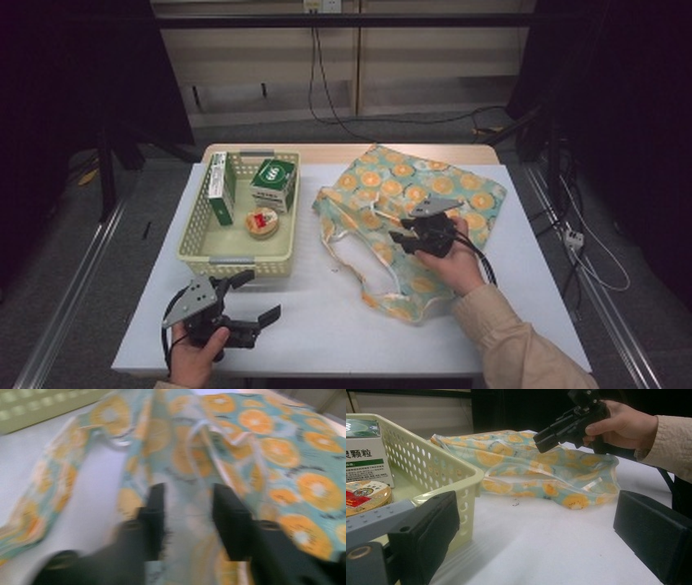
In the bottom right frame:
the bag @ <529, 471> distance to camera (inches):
14
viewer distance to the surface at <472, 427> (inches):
72
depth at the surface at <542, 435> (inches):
14
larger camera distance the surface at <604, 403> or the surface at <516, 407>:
surface at <516, 407>
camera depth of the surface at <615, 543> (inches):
9
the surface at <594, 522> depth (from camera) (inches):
10
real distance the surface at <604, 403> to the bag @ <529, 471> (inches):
7
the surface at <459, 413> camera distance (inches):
65
